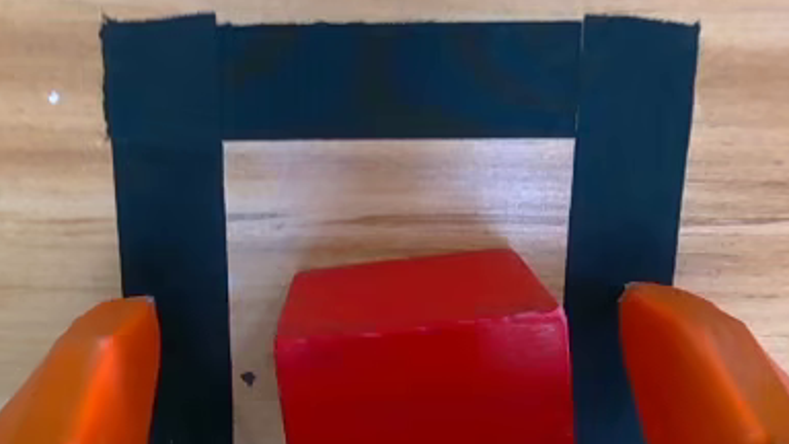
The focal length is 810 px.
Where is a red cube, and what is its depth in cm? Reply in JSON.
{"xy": [422, 381], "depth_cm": 11.5}
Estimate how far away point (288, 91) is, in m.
0.142
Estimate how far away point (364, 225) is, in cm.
14.7
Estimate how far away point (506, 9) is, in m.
0.137
